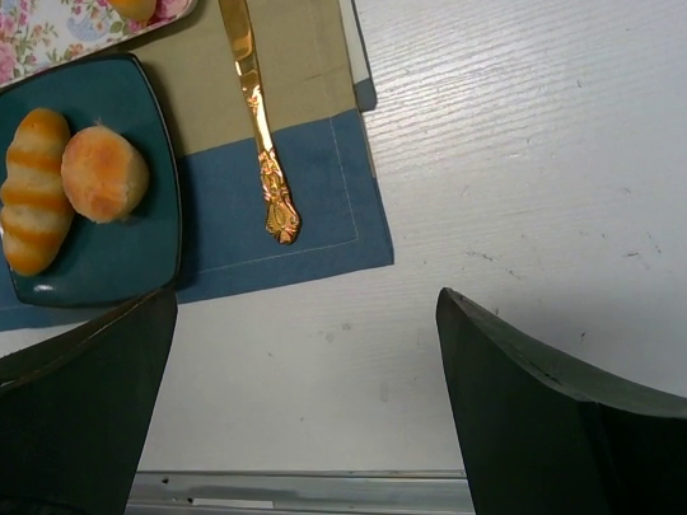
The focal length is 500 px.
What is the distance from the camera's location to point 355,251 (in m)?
0.337

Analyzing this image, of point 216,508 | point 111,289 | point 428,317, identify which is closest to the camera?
point 428,317

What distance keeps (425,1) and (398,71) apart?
0.044 meters

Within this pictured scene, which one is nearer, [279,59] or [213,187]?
[279,59]

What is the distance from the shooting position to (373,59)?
0.315m

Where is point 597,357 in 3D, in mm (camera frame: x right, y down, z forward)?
(151, 60, 302)

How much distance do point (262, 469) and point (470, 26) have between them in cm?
34.6

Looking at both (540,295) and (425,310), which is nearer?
(540,295)

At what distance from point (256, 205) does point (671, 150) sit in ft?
0.836

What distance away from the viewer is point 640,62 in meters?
0.273

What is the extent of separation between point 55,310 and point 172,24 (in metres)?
0.262

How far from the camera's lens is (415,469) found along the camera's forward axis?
34.9 centimetres

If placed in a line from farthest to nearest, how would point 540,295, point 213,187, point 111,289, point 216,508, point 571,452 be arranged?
point 216,508 → point 111,289 → point 213,187 → point 540,295 → point 571,452

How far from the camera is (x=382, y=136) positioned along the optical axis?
321 mm

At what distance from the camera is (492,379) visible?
0.108 m

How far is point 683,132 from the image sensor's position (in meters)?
0.272

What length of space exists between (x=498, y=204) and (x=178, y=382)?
27.9 centimetres

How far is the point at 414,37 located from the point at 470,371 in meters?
0.246

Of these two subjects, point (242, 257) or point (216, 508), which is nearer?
point (242, 257)

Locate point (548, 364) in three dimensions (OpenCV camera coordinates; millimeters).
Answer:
(38, 20, 94)

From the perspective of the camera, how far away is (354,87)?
1.050ft

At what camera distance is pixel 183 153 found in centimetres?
36.4

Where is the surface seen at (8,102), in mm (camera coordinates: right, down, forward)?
(-269, -124, 383)
